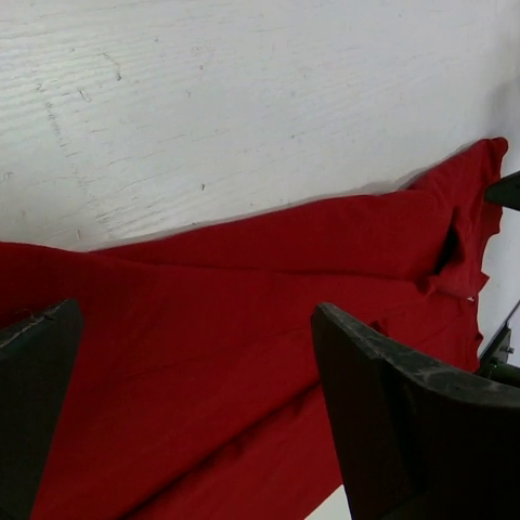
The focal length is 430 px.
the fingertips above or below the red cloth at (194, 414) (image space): Above.
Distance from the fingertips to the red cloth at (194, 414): 93 mm.
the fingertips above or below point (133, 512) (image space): Above.
